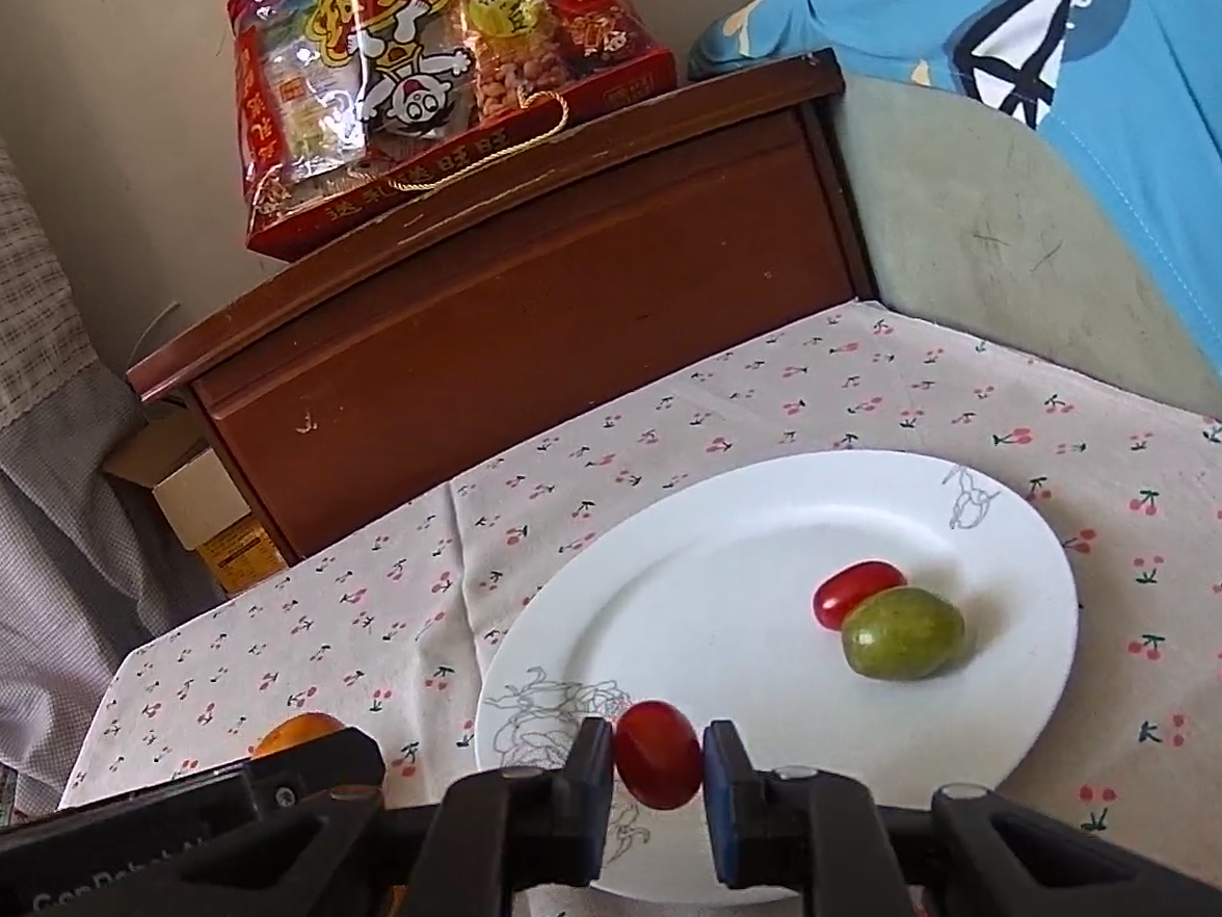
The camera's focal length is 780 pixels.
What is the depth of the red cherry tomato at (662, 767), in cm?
13.9
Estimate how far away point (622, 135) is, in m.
0.400
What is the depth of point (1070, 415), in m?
0.292
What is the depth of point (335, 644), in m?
0.369
